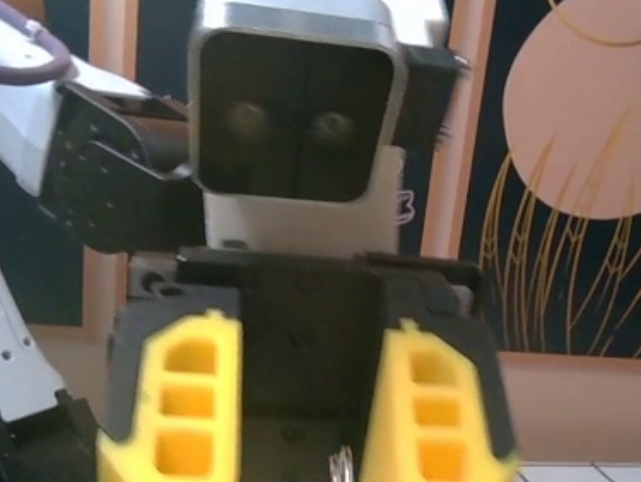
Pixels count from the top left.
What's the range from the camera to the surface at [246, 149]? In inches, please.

6.2 inches.

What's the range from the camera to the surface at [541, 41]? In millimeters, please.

Looks like 722 millimeters.

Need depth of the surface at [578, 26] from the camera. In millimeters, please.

Looks like 725 millimeters.

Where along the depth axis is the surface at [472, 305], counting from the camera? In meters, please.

Maybe 0.188 meters.

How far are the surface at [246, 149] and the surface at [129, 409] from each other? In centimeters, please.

Just about 6.4 centimeters.

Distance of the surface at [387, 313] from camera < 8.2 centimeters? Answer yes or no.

No

